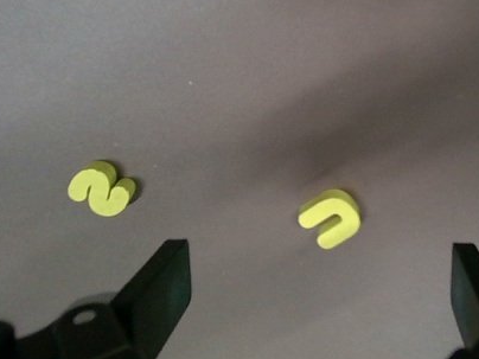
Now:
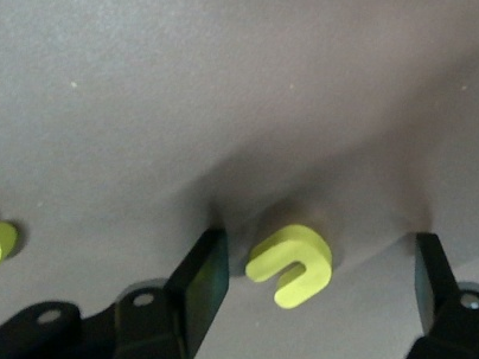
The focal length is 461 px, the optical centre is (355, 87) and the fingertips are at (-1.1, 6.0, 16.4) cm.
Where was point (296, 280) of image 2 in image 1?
[334, 228]
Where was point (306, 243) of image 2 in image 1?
[343, 201]
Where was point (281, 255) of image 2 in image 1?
[324, 209]
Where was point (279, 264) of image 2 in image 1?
[322, 216]
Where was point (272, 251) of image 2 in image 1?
[317, 206]
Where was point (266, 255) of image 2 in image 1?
[313, 209]
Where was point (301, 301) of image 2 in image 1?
[338, 243]
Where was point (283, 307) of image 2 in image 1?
[324, 248]
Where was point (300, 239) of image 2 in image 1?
[339, 198]
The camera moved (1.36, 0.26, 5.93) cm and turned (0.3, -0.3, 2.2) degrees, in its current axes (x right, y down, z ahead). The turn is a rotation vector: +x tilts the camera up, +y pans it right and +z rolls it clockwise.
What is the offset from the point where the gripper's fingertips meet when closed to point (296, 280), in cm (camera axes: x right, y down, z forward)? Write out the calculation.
In image 1: (334, 228)
Lens distortion: small
Corrected for the turn = (334, 228) rotated by (-0.3, 0.3, -2.2) degrees = (342, 231)
Shift in y = 231 − 280 = -49 px
Pixels from centre = 231 − 87 = 144 px
Depth = (focal length × move down − pixels from centre × move ahead) / shift = (461 × 0.26 − 144 × 5.93) / (-49) = (119.86 − 853.92) / (-49) = -734.06 / (-49) = 15.0 cm
Right of the camera = (x − centre x) × depth / focal length = (296 − 355) × 15.0 / 461 = -1.9 cm
Down from the camera = (y − centre y) × depth / focal length = (280 − 87) × 15.0 / 461 = 6.3 cm
From the fingertips = (right, down, depth) − fingertips = (-1.9, 6.3, 15.0) − (-1.1, 6.0, 16.4) = (-0.8, 0.3, -1.4) cm
If I closed now, would that point be between the fingertips? yes
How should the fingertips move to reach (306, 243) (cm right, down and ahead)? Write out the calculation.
In image 1: (343, 201)
Lens distortion: small
Corrected for the turn = (343, 201) rotated by (-0.3, 0.3, -2.2) degrees = (350, 204)
Shift in x = 350 − 306 = 44 px
Pixels from centre = 350 − 355 = -5 px
Depth = (focal length × move right − pixels from centre × move ahead) / shift = (461 × 1.36 − (-5) × 5.93) / 44 = (626.96 − (-29.65)) / 44 = 656.61 / 44 = 14.9 cm
Right of the camera = (x − centre x) × depth / focal length = (306 − 355) × 14.9 / 461 = -1.6 cm
Down from the camera = (y − centre y) × depth / focal length = (243 − 87) × 14.9 / 461 = 5.0 cm
From the fingertips = (right, down, depth) − fingertips = (-1.6, 5.0, 14.9) − (-1.1, 6.0, 16.4) = (-0.5, -1.0, -1.5) cm
If I closed now, would that point be between the fingertips? maybe
